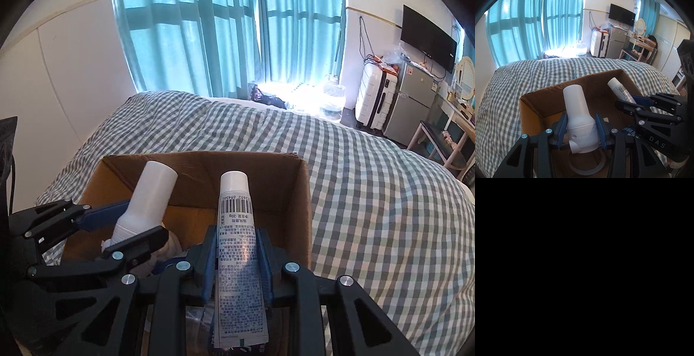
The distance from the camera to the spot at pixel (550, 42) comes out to 68 inches.
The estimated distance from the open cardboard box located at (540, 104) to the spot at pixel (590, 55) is 76 inches.
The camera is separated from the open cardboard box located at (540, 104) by 6 inches.
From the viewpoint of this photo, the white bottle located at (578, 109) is 4 inches away.
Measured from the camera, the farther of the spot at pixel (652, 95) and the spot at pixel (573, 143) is the spot at pixel (652, 95).
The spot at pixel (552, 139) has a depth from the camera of 3 inches.
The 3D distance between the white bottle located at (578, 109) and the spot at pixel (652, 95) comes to 5 inches.
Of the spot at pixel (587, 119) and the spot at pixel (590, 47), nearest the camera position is the spot at pixel (587, 119).
